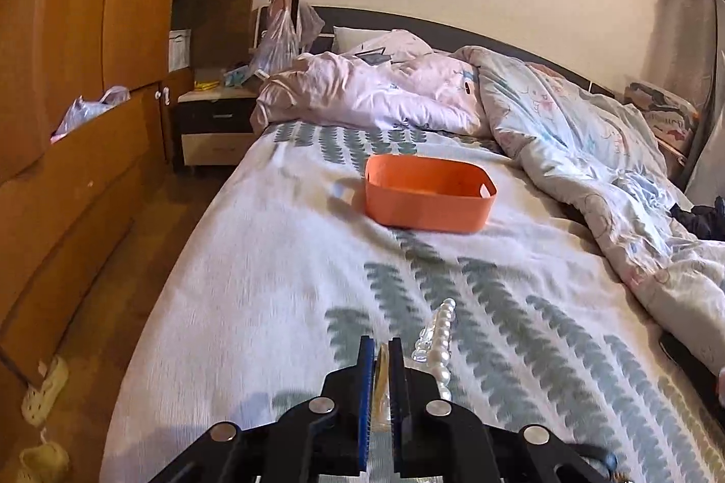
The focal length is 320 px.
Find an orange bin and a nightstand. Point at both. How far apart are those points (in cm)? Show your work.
Orange bin: pixel (433, 179), depth ≈ 54.5 cm
Nightstand: pixel (212, 121), depth ≈ 119.4 cm
Difference in the image plane ≈ 99.5 cm
Depth difference = 119.4 - 54.5 = 64.9 cm
Straight-line distance = √(difference in the image plane² + depth difference²) = √(99.5² + 64.9²) = 118.8 cm
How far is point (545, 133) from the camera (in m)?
0.879
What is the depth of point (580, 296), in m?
0.392
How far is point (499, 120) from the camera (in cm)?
86.3
